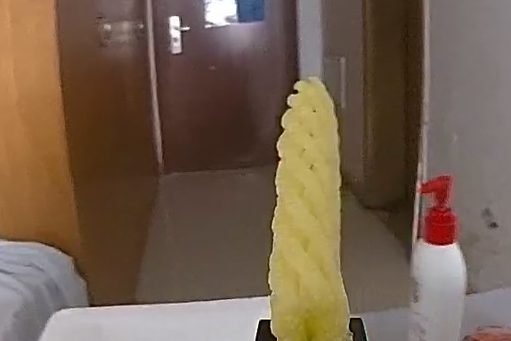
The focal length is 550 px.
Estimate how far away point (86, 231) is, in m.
1.446
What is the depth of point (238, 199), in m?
3.289
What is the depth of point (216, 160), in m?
3.924
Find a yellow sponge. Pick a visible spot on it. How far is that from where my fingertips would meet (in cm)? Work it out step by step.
Where the fingertips would meet: at (306, 335), depth ≈ 13.1 cm
Yellow sponge: at (305, 279), depth ≈ 10.1 cm
Forward = object depth − fingertip depth = 10.1 − 13.1 = -3.0 cm
Right of the fingertips ≈ 0.0 cm
Down from the fingertips ≈ -1.9 cm
Distance = √(forward² + right² + down²) = √((-3.0)² + 0.0² + (-1.9)²) = 3.6 cm
